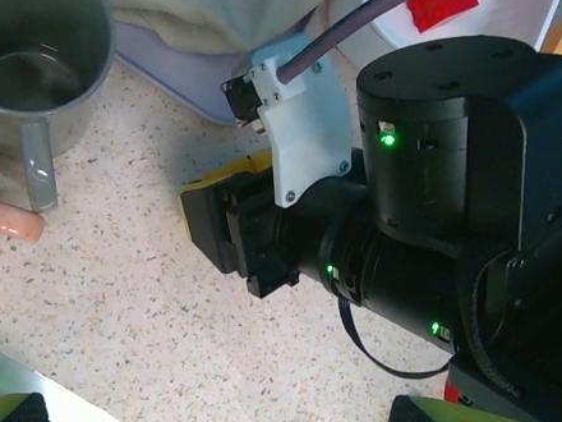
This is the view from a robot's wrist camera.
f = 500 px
Q1. To move the upright grey mug toward the middle of the image, do I slide it left or right?
A1. right

Q2. Hooking the upright grey mug and towing it rightward across the picture would take it which way, away from the centre or toward the centre?
A2. toward the centre

